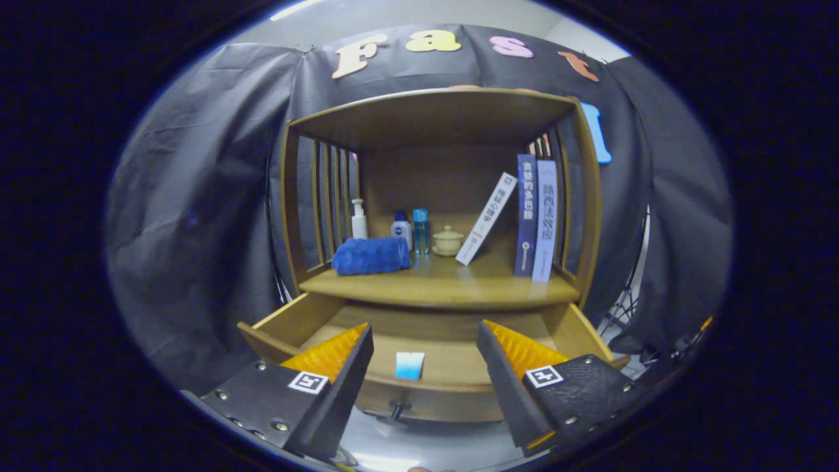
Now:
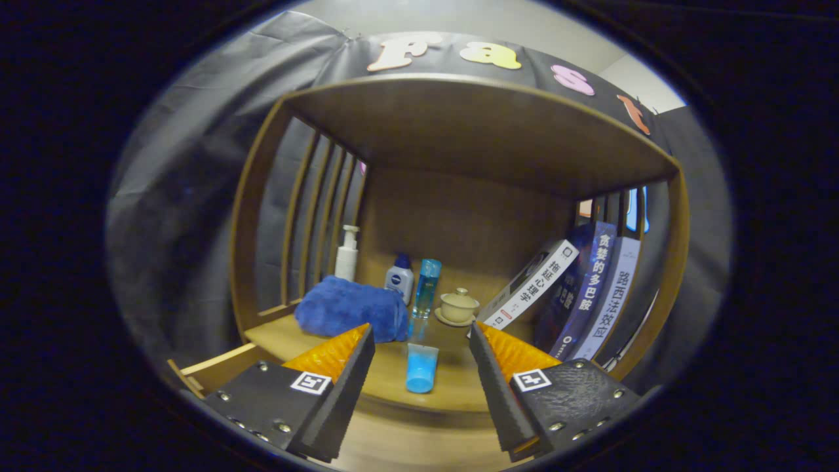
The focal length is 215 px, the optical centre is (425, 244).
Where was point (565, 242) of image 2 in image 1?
[504, 174]
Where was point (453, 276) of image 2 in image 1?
[441, 220]
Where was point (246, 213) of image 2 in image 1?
[287, 200]
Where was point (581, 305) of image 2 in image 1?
[524, 216]
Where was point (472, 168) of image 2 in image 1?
[433, 139]
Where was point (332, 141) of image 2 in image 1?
[328, 144]
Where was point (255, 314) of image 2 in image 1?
[304, 272]
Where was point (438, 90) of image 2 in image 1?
[383, 102]
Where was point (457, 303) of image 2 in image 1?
[445, 237]
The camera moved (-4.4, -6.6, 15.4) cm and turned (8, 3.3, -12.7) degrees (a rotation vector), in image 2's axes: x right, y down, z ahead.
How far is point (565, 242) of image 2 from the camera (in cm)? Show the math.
In image 1: (504, 174)
Lens distortion: too large to triangulate
Depth by eye: about 27.3 cm
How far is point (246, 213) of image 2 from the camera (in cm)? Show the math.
In image 1: (287, 200)
Lens distortion: too large to triangulate
Depth by eye: about 19.1 cm
